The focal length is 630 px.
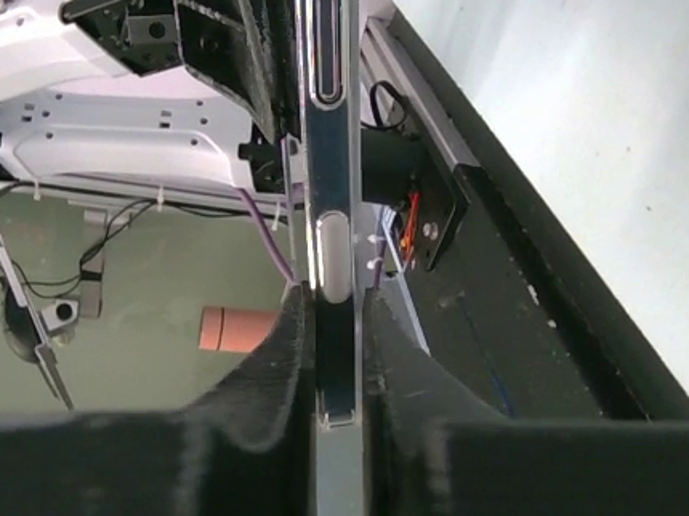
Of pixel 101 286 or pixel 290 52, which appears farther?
pixel 101 286

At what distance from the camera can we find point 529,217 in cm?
38.3

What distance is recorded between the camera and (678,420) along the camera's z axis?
25.6cm

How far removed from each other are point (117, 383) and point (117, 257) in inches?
10.32

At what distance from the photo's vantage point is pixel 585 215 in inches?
12.84

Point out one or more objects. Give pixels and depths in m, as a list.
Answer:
- phone (329, 77): 0.100 m

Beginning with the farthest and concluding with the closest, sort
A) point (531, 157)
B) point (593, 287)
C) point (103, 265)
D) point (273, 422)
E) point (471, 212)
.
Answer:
1. point (103, 265)
2. point (471, 212)
3. point (531, 157)
4. point (593, 287)
5. point (273, 422)

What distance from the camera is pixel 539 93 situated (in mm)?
382

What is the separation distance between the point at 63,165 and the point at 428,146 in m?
0.291

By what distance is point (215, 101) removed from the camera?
48.6cm

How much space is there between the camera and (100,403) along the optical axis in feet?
3.582

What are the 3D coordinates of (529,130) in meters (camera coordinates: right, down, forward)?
(0.116, -0.080, 0.388)

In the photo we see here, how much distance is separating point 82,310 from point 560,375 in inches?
32.57

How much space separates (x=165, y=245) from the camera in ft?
3.012

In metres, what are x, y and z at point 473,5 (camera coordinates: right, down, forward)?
(0.103, -0.201, 0.488)

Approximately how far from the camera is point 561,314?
338 millimetres

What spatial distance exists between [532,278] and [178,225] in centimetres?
63.6

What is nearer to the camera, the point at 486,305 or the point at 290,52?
the point at 290,52
